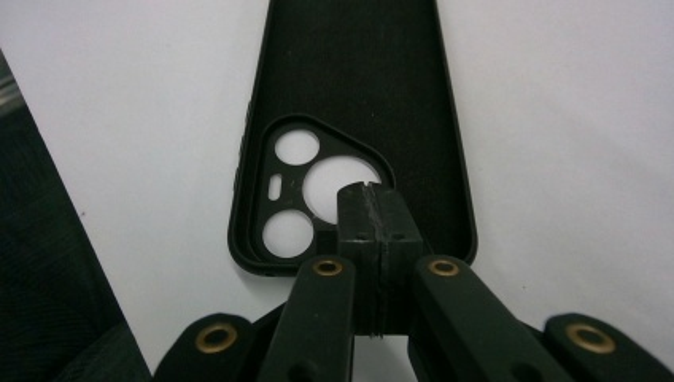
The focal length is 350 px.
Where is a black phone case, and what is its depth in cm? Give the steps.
Position in the image: (352, 81)
Opposite edges: (244, 137), (460, 137)
Size in pixels = 460 − 244 = 216 px
Physical size ≈ 8.4 cm
Depth = focal length × physical size / size in pixels = 350 × 8.4 / 216 = 13.6 cm
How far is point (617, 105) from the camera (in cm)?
14.1
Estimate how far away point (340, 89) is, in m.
0.146
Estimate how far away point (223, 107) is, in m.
0.144
